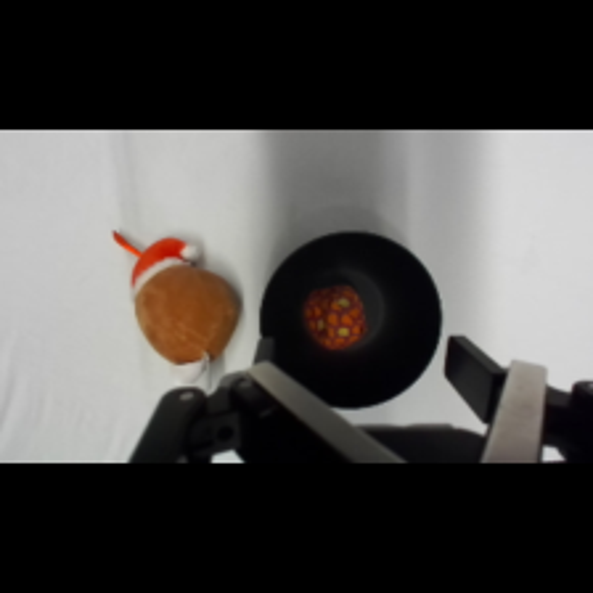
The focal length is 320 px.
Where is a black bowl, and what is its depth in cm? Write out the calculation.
Pixel: (403, 303)
Opposite edges: (283, 263), (425, 370)
Apparent size = sqrt((425 - 283)^2 + (370 - 263)^2) = 178 px
Actual size: about 17.8 cm
Distance from the camera = focal length * actual size / apparent size = 320 * 17.8 / 178 = 32.0 cm
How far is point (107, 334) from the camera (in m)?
0.373
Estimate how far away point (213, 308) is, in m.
0.303
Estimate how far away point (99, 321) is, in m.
0.370
